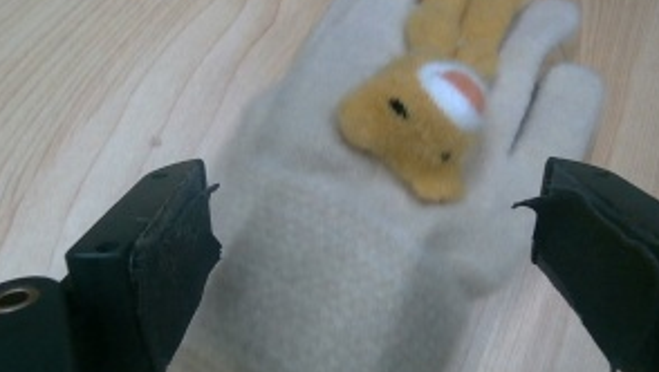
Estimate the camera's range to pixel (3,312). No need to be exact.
It's roughly 7 cm from the lens.
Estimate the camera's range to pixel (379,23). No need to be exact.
It's roughly 16 cm from the lens.
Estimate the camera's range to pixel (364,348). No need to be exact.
It's roughly 10 cm from the lens.
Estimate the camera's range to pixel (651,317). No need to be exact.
It's roughly 7 cm from the lens.
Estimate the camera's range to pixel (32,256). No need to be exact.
It's roughly 15 cm from the lens.
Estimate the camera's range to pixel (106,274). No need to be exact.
It's roughly 7 cm from the lens.
